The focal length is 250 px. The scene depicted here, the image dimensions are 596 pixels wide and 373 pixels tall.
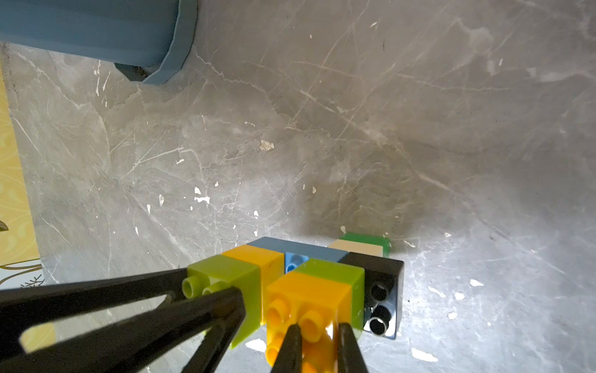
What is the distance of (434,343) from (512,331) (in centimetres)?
4.4

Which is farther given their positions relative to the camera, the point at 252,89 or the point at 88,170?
the point at 88,170

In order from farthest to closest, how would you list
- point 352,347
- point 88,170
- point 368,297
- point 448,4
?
point 88,170 > point 448,4 > point 368,297 > point 352,347

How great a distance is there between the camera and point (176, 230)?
27.0cm

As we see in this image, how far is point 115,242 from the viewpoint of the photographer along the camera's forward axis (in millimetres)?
335

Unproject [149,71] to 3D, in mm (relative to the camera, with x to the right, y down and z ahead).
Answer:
(-146, -107, 261)

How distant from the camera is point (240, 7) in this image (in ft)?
0.67

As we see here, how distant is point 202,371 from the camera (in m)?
0.09

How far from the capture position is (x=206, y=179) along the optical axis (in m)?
0.24

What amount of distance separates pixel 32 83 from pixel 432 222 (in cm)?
56.7

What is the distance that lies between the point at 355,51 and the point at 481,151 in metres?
0.10

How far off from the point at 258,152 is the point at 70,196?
34.5 cm

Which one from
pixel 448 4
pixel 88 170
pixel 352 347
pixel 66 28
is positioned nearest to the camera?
pixel 352 347

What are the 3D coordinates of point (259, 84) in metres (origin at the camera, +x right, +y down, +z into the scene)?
(-0.030, -0.075, 0.201)

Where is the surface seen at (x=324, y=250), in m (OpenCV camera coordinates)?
(0.015, 0.033, 0.133)

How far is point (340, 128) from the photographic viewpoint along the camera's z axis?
0.560 ft

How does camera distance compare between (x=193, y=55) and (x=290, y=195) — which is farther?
(x=193, y=55)

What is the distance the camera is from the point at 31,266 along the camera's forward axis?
501 millimetres

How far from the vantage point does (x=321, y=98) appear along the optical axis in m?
0.18

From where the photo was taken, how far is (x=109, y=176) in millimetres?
324

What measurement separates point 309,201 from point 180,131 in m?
0.15

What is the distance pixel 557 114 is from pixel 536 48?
3.3 cm

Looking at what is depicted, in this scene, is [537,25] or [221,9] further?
[221,9]
